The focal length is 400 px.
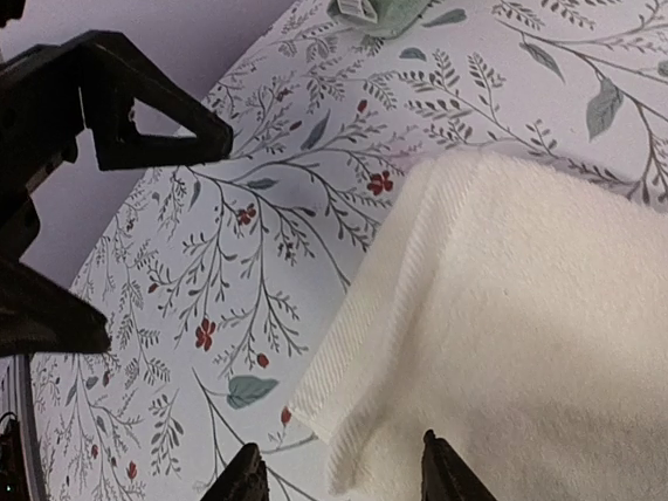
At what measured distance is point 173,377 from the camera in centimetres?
21.3

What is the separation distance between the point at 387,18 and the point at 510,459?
0.27 meters

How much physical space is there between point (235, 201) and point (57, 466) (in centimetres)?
27.8

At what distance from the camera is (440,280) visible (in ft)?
0.40

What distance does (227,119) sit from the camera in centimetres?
31.6

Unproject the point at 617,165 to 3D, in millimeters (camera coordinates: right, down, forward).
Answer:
(114, -34, 130)

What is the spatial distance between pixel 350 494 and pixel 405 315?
0.244ft

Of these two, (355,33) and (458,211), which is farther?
(355,33)

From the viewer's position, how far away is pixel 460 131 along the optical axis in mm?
180

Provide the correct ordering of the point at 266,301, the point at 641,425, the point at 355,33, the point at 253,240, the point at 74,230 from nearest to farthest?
1. the point at 641,425
2. the point at 266,301
3. the point at 253,240
4. the point at 355,33
5. the point at 74,230

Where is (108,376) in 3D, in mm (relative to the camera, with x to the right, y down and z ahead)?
(-169, 93, 255)

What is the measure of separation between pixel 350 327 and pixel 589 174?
114mm

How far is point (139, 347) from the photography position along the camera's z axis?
0.25 metres

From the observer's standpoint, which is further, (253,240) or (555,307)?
(253,240)

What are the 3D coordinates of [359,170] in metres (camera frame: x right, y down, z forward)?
(0.013, -0.042, 0.205)

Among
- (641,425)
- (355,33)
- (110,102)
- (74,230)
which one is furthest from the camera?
(74,230)

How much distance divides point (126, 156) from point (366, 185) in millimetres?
119

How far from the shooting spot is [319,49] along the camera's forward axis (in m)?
0.29

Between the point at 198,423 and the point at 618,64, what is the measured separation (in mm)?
280

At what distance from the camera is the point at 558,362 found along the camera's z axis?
0.10 m

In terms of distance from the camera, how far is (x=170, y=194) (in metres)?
0.31

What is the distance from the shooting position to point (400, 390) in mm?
120

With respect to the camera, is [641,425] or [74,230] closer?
[641,425]
